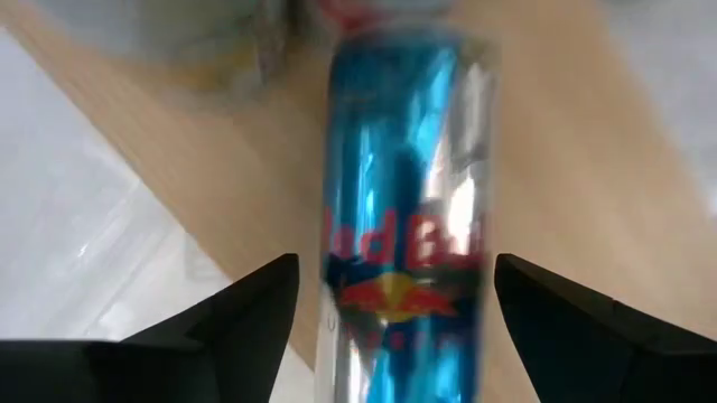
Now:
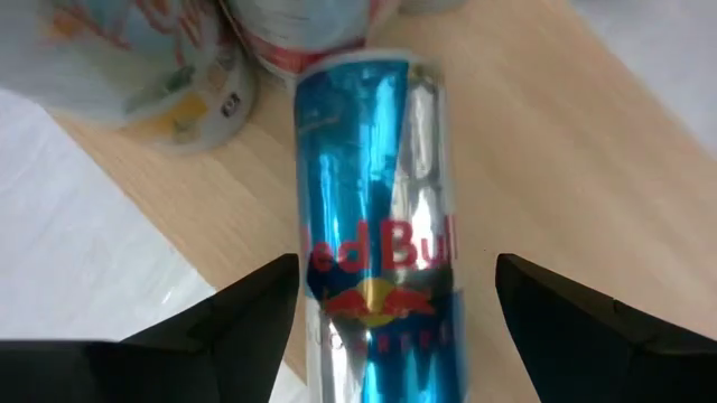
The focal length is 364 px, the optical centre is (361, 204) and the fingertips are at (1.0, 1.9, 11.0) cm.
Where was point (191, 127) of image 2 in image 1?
[228, 80]
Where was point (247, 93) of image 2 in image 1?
[280, 47]
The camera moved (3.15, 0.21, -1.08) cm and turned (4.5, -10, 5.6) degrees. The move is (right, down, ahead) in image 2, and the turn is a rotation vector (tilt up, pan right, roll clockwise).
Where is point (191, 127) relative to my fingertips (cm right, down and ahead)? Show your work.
Match in image 1: (228, 80)
Lens distortion: small
Corrected for the turn = (228, 80) rotated by (-4.5, 10, -5.6) degrees = (289, 126)
Parallax in x = 289 - 191 = 98 px
Pixels from centre = 289 - 361 = -72 px
Depth = (focal length * move right - pixels from centre * move ahead) / parallax = (364 * 3.15 - (-72) * (-1.08)) / 98 = (1146.6 - 77.76) / 98 = 1068.84 / 98 = 10.9 cm
Right of the camera = (x - centre x) * depth / focal length = (191 - 361) * 10.9 / 364 = -5.1 cm
Down from the camera = (y - centre y) * depth / focal length = (127 - 204) * 10.9 / 364 = -2.3 cm
Offset = (right, down, depth) - fingertips = (-5.1, -2.3, 10.9) - (1.0, 1.9, 11.0) = (-6.1, -4.2, -0.1) cm
Between the fingers? no
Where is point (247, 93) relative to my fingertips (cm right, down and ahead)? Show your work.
Match in image 1: (280, 47)
Lens distortion: small
Corrected for the turn = (280, 47) rotated by (-4.5, 10, -5.6) degrees = (333, 88)
Parallax in x = 333 - 247 = 86 px
Pixels from centre = 333 - 361 = -28 px
Depth = (focal length * move right - pixels from centre * move ahead) / parallax = (364 * 3.15 - (-28) * (-1.08)) / 86 = (1146.6 - 30.24) / 86 = 1116.36 / 86 = 13.0 cm
Right of the camera = (x - centre x) * depth / focal length = (247 - 361) * 13.0 / 364 = -4.1 cm
Down from the camera = (y - centre y) * depth / focal length = (93 - 204) * 13.0 / 364 = -4.0 cm
Offset = (right, down, depth) - fingertips = (-4.1, -4.0, 13.0) - (1.0, 1.9, 11.0) = (-5.1, -5.9, 2.0) cm
Between the fingers? no
